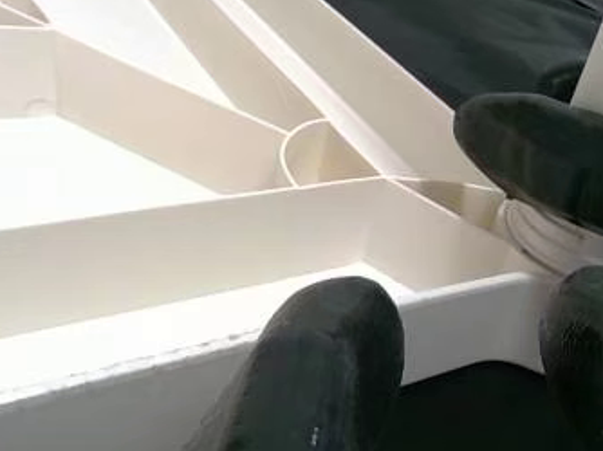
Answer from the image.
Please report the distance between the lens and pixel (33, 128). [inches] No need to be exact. approximately 10 in
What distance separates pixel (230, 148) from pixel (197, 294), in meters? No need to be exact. approximately 0.05 m
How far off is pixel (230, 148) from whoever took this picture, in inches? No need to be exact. approximately 9 in
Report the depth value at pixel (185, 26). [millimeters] approximately 321 mm
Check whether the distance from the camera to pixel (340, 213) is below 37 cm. yes
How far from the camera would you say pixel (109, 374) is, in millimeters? approximately 135 mm
